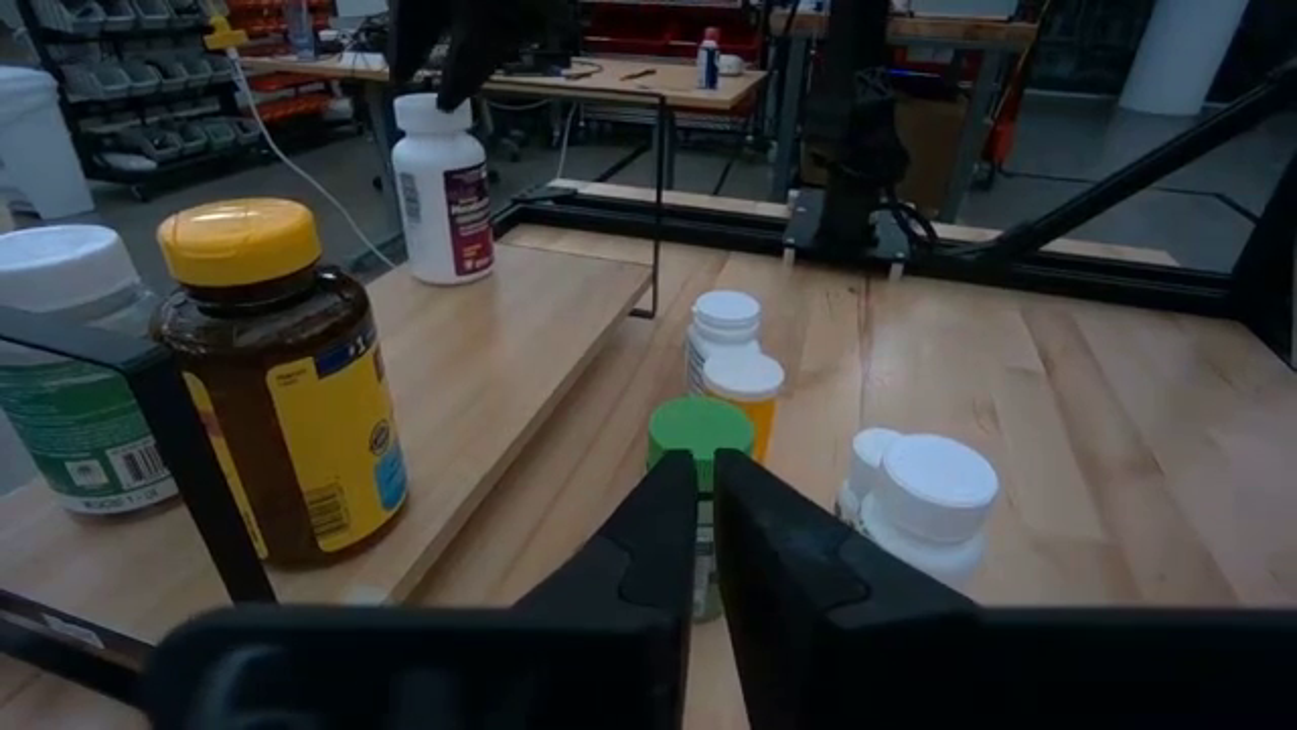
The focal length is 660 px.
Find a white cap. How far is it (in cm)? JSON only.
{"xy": [65, 262], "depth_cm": 23.9}
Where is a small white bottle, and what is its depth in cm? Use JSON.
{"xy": [438, 155], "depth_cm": 44.6}
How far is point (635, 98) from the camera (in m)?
1.718
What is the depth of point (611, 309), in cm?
47.9
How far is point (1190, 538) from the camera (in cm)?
36.2
